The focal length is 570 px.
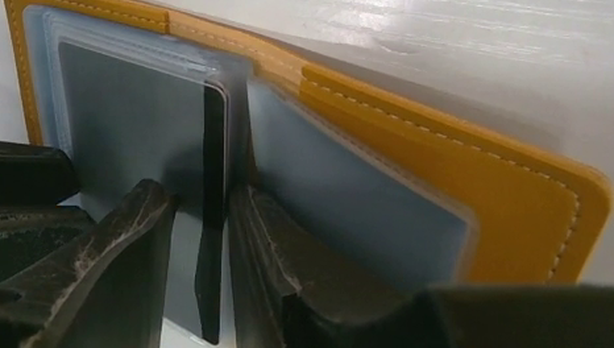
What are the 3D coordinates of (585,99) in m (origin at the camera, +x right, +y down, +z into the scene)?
(0.047, -0.013, 0.106)

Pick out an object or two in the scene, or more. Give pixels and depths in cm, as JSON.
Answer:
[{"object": "holder", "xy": [500, 190], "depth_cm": 11.4}]

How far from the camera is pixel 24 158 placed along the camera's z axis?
15.9 centimetres

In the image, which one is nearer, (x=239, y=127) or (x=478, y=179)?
(x=478, y=179)

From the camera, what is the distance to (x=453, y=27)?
11.0 cm

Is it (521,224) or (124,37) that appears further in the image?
(124,37)

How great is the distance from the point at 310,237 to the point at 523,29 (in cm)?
5.2

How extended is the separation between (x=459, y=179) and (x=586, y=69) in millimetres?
29

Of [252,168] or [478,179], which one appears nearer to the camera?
[478,179]

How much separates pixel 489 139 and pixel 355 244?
37 millimetres

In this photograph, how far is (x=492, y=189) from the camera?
11.5cm

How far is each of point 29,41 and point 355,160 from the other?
4.13 inches

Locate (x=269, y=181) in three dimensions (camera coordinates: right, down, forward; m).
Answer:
(-0.009, 0.002, 0.138)

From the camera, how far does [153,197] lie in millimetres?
124

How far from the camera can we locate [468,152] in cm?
11.4

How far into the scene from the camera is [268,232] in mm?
104

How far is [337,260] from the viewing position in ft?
0.31

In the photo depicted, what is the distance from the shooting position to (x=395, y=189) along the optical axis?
12.1cm
